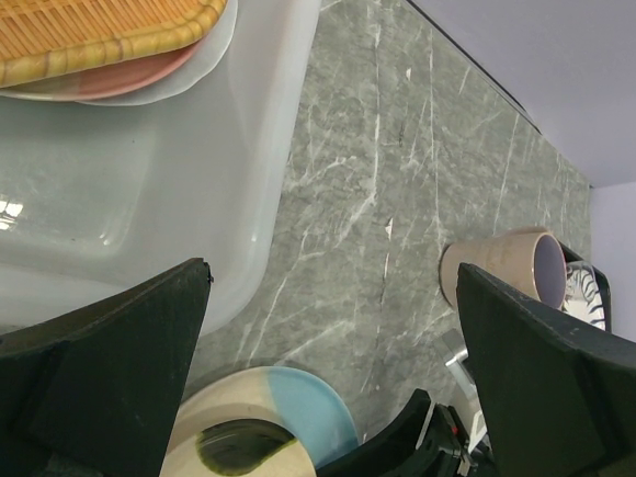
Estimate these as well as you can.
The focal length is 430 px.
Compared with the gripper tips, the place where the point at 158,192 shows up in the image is higher.
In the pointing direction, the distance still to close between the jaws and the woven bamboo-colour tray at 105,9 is 139 mm.
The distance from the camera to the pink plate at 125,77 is 227 mm.
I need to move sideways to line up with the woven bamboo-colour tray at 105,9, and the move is 121 mm left.
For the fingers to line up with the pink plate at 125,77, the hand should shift 115 mm left.
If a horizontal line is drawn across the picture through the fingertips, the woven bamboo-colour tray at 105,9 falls above it.
